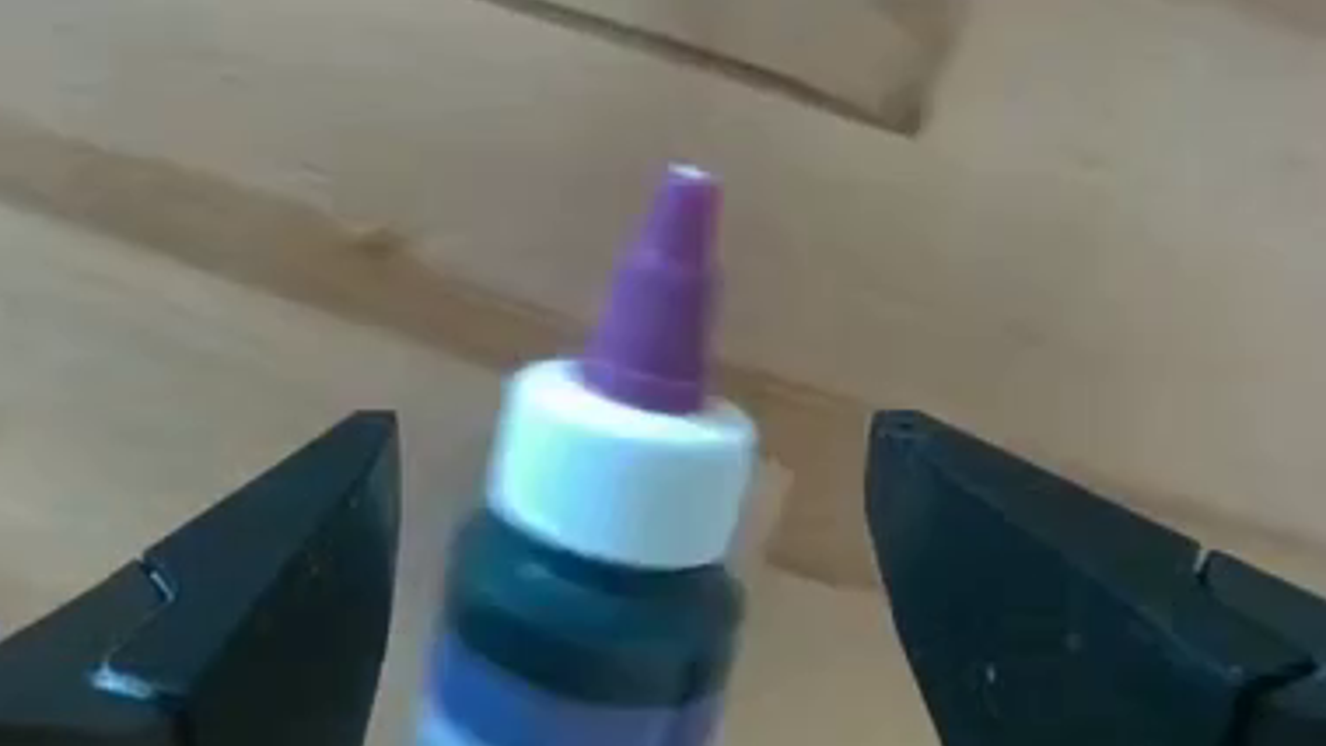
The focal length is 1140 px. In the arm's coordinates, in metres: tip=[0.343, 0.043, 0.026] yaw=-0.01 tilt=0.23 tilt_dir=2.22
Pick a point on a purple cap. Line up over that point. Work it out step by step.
Purple cap: at (645, 365)
Spot straight below the gripper: (663, 476)
Offset right in the picture ~ -0.003 m
Offset up in the picture ~ 0.009 m
Picture right, in the arm's axes = (cos(yaw), sin(yaw)) = (cos(-0.01), sin(-0.01)) = (1.000, -0.010)
Picture up, in the arm's axes = (-sin(yaw), cos(yaw)) = (0.010, 1.000)
Move = offset right * picture right + offset up * picture up = -0.003 * (1.000, -0.010) + 0.009 * (0.010, 1.000) = (-0.003, 0.009) m
New position = tip + move = (0.343, 0.043) + (-0.003, 0.009) = (0.340, 0.052) m
Distance to move = sqrt((-0.003)**2 + 0.009**2) = 0.009 m
Lined up before moving (within 0.02 m)? 0.009 < 0.02, so yes
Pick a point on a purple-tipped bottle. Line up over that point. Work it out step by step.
Purple-tipped bottle: at (582, 653)
Spot straight below the gripper: (663, 476)
Offset right in the picture ~ -0.008 m
Offset up in the picture ~ -0.017 m
Picture right, in the arm's axes = (cos(yaw), sin(yaw)) = (cos(-0.01), sin(-0.01)) = (1.000, -0.010)
Picture up, in the arm's axes = (-sin(yaw), cos(yaw)) = (0.010, 1.000)
Move = offset right * picture right + offset up * picture up = -0.008 * (1.000, -0.010) + (-0.017) * (0.010, 1.000) = (-0.008, -0.017) m
New position = tip + move = (0.343, 0.043) + (-0.008, -0.017) = (0.335, 0.026) m
Distance to move = sqrt((-0.008)**2 + (-0.017)**2) = 0.019 m
Lined up before moving (within 0.02 m)? 0.019 < 0.02, so yes
